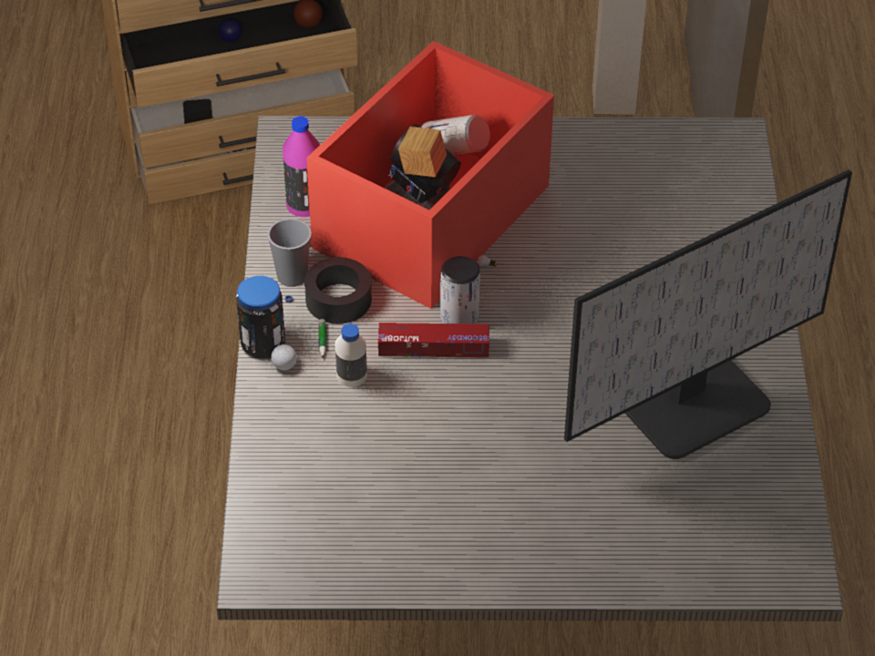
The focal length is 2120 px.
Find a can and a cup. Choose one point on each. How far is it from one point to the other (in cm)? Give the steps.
Can: at (462, 133), depth ~ 375.6 cm
Cup: at (290, 251), depth ~ 363.6 cm
Difference across the image ~ 36.6 cm
Depth difference = 375.6 - 363.6 = 12.0 cm
Total distance = sqrt(difference across the image**2 + depth difference**2) = sqrt(36.6**2 + 12.0**2) = 38.5 cm
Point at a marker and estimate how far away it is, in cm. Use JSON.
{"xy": [322, 336], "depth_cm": 362.0}
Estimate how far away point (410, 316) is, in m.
3.670
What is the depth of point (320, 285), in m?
3.699
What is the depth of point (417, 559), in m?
3.316
